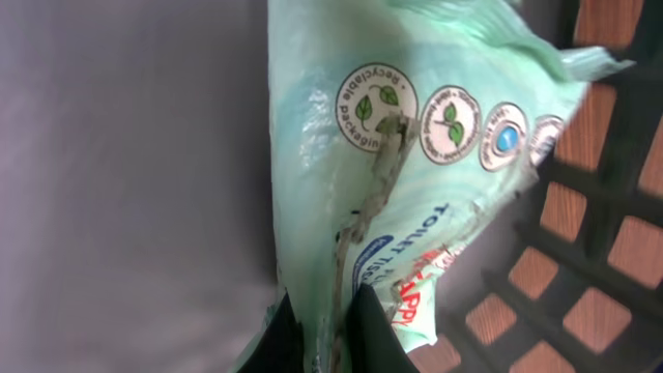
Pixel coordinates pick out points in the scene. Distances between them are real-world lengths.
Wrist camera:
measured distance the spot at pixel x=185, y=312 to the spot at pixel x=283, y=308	5.1 cm
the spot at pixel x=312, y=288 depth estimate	8.2 cm
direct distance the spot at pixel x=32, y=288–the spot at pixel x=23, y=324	1.3 cm
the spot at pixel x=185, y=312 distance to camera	11.3 cm
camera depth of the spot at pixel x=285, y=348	6.4 cm
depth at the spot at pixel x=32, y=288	9.1 cm
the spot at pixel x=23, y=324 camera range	9.4 cm
